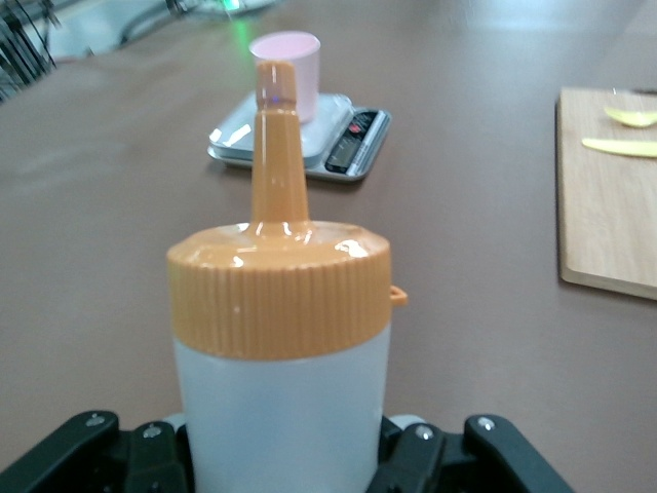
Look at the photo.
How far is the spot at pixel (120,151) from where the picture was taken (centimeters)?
That's 54.8 centimeters.
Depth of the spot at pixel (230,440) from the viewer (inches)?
It's 3.6 inches away.
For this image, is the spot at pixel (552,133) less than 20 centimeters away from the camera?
No.
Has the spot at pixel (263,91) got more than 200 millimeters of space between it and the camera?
No.
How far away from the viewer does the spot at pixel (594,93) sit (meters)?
Roughly 0.508 meters.
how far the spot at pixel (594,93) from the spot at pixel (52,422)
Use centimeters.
~67.6 centimeters
